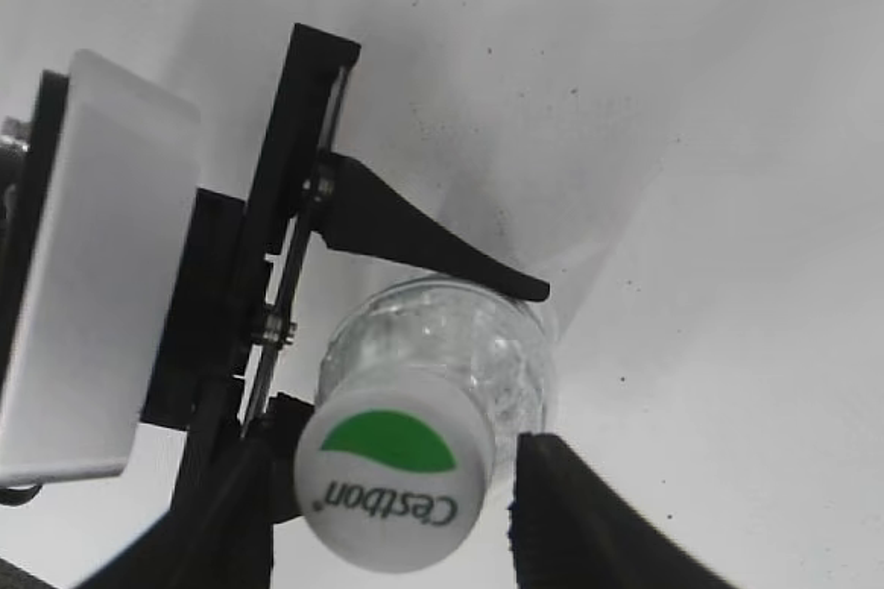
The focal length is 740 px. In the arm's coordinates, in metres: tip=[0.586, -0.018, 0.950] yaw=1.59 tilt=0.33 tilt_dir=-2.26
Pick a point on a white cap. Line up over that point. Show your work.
White cap: pixel (395, 468)
Spot straight below the gripper: (401, 480)
Offset right in the image ~ -0.002 m
Offset up in the image ~ 0.002 m
Image right, in the arm's axes = (cos(yaw), sin(yaw)) = (cos(1.59), sin(1.59)) = (-0.019, 1.000)
Image up, in the arm's axes = (-sin(yaw), cos(yaw)) = (-1.000, -0.019)
Move = offset right * image right + offset up * image up = -0.002 * (-0.019, 1.000) + 0.002 * (-1.000, -0.019) = (-0.002, -0.002) m
Target = tip + move = (0.586, -0.018) + (-0.002, -0.002) = (0.584, -0.020) m
Length of the move = sqrt((-0.002)**2 + (-0.002)**2) = 0.003 m
Lined up before moving (within 0.02 m)? 0.003 < 0.02, so yes
